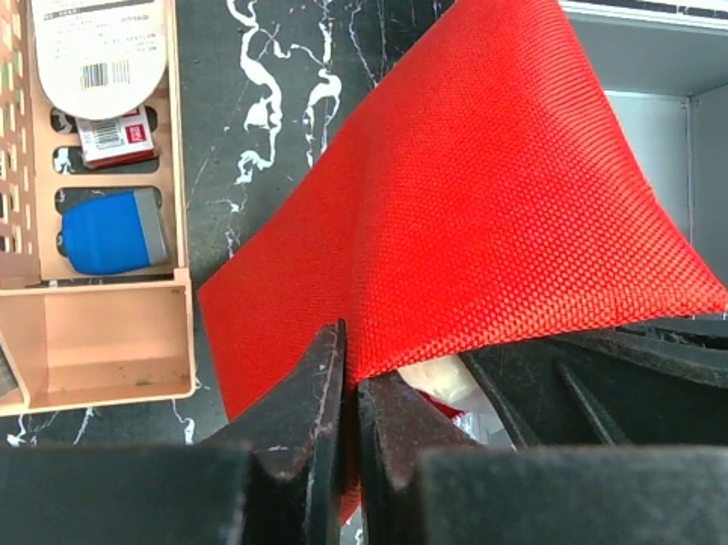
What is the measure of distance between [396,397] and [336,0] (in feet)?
1.142

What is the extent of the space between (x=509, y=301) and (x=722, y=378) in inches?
2.24

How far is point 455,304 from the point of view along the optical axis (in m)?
0.120

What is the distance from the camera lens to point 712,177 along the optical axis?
43.7 cm

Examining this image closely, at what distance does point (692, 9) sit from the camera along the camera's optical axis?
0.315m

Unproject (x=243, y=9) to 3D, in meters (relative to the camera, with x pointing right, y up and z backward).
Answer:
(-0.075, 0.165, -0.367)

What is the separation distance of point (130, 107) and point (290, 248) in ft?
0.513

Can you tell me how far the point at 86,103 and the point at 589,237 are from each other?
276 millimetres

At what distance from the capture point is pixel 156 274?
34.0cm

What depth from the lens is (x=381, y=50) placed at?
392mm

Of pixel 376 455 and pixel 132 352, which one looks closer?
pixel 376 455

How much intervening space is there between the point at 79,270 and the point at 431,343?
26.7 cm

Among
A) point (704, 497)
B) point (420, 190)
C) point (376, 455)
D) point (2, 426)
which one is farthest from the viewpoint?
point (2, 426)

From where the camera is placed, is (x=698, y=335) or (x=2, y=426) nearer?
(x=698, y=335)

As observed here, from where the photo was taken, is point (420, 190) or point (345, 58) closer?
point (420, 190)

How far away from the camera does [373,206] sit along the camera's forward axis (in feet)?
0.497

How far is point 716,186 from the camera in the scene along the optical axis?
0.433 m

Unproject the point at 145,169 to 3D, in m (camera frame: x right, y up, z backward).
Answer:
(-0.130, 0.061, -0.348)

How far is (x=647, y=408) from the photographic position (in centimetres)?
14.9

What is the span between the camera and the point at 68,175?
1.100ft

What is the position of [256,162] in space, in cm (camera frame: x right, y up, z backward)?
(-6.8, 6.9, -36.9)

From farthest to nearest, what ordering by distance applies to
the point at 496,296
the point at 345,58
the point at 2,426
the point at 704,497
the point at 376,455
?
the point at 345,58
the point at 2,426
the point at 496,296
the point at 376,455
the point at 704,497

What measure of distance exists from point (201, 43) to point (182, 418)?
23.0 cm
